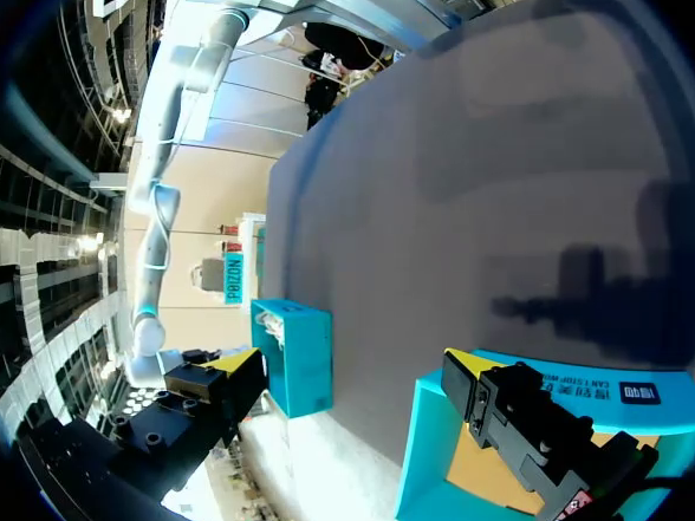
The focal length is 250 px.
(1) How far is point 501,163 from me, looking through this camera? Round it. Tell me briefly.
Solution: The distance from the camera to point 501,163 is 12 inches.
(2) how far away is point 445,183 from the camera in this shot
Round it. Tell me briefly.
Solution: In this image, the depth of point 445,183 is roughly 15 inches.
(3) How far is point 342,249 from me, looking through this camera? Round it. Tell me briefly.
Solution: Point 342,249 lies at roughly 25 inches from the camera.
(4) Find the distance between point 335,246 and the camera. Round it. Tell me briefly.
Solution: Point 335,246 has a depth from the camera of 26 inches.
